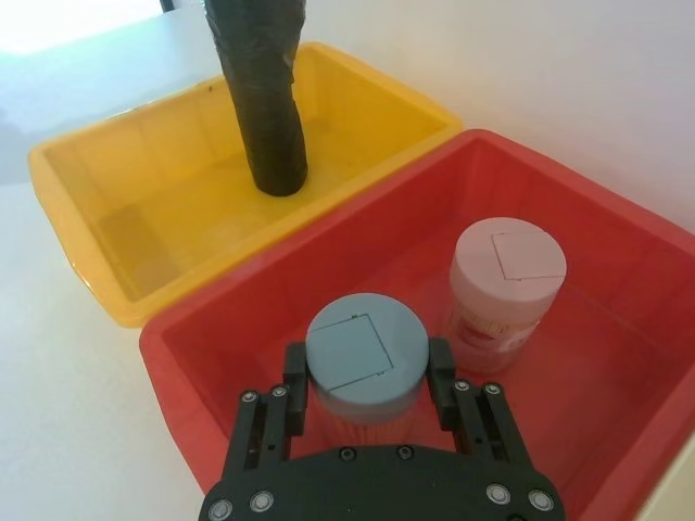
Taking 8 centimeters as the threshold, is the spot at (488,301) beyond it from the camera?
yes

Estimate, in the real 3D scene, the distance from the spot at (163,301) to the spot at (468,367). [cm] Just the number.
16.7

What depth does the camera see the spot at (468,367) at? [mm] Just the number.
244

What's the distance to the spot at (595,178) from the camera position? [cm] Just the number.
30.7

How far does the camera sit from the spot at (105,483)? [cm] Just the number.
22.0

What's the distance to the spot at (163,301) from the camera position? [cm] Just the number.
20.3

